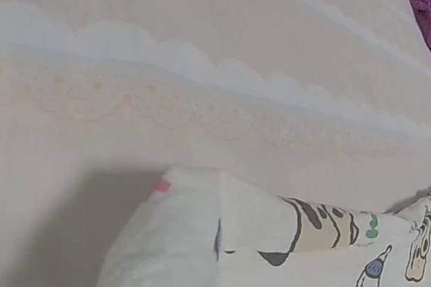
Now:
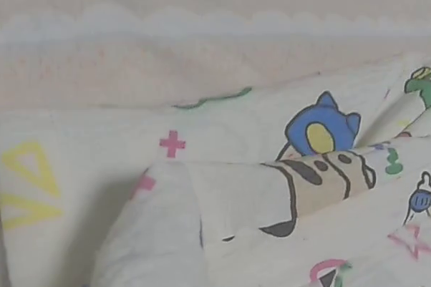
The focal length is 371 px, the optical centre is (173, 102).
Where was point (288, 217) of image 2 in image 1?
moved
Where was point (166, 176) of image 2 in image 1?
moved
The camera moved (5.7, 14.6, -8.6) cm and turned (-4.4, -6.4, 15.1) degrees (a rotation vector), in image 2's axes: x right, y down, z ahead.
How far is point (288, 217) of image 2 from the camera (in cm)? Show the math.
Same point in image 1: it moved, so can't triangulate
Depth ≈ 12.4 cm
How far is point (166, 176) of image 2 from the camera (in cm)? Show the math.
Same point in image 1: it moved, so can't triangulate
Depth ≈ 10.7 cm
